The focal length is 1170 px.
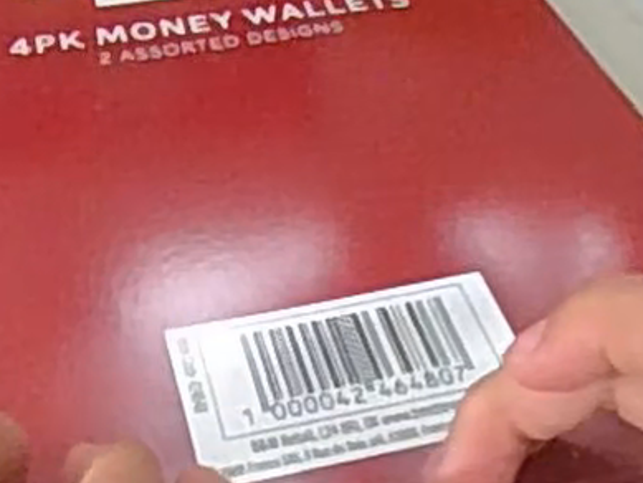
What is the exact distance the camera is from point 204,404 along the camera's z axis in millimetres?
232

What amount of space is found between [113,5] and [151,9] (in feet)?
0.036

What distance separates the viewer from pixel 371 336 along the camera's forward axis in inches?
9.68

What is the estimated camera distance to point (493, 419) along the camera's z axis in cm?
20.4

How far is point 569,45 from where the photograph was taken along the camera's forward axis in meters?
0.324

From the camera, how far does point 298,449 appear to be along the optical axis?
0.739ft

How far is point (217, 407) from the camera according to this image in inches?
9.11

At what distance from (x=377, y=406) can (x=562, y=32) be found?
0.470ft

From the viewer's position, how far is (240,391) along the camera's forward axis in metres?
0.234

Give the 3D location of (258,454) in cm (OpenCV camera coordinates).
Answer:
(-1.2, 4.0, 22.4)

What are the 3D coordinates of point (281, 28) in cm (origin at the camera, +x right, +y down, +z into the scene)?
(-1.1, -5.9, 32.3)

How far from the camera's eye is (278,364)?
23.9cm

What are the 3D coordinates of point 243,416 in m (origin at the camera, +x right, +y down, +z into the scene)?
(-0.015, 0.034, 0.230)

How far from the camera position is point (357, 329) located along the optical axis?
248 millimetres
